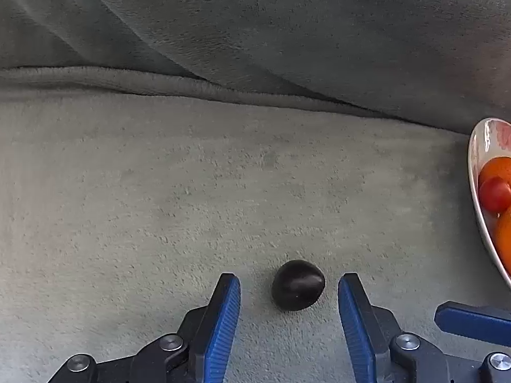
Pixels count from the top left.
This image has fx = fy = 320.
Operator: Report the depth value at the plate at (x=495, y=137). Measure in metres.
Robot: roughly 0.233 metres
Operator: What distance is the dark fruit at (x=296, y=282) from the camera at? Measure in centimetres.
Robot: roughly 13.4 centimetres
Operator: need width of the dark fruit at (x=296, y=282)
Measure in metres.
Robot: roughly 0.022 metres
